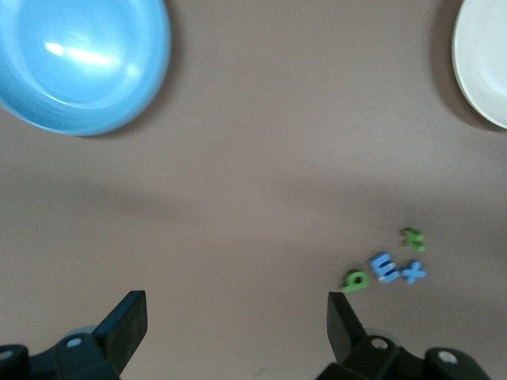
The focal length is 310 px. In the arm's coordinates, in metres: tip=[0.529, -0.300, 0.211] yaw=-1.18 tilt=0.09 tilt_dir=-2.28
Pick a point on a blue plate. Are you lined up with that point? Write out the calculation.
Blue plate: at (83, 62)
Spot straight below the gripper: (240, 216)
Offset right in the image: about -0.163 m
Offset up in the image: about 0.175 m
Image right, in the arm's axes = (cos(yaw), sin(yaw)) = (cos(-1.18), sin(-1.18)) = (0.381, -0.925)
Image up, in the arm's axes = (-sin(yaw), cos(yaw)) = (0.925, 0.381)
Move = offset right * image right + offset up * image up = -0.163 * (0.381, -0.925) + 0.175 * (0.925, 0.381) = (0.100, 0.217) m
Target = tip + move = (0.529, -0.300) + (0.100, 0.217) = (0.629, -0.083) m
Length of the move = sqrt(0.100^2 + 0.217^2) = 0.239 m
Lined up (within 0.02 m)? 0.239 >= 0.02, so no
